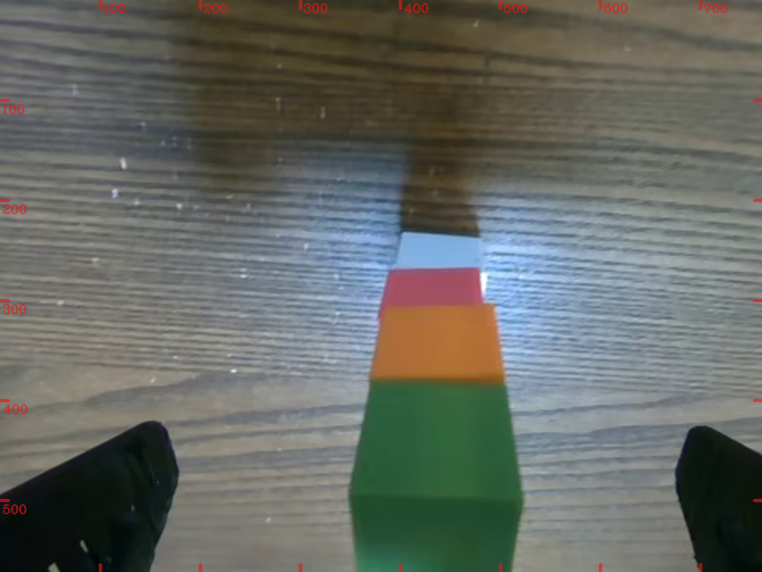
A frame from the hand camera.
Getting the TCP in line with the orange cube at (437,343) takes 2 millimeters to the right and 14 millimeters up.
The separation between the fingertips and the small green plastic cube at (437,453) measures 16 millimeters.
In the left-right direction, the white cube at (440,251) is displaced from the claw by 3 millimeters to the right.
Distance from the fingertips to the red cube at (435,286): 42 millimeters.
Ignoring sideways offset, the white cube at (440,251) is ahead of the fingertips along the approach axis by 73 millimeters.
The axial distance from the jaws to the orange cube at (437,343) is 15 millimeters.
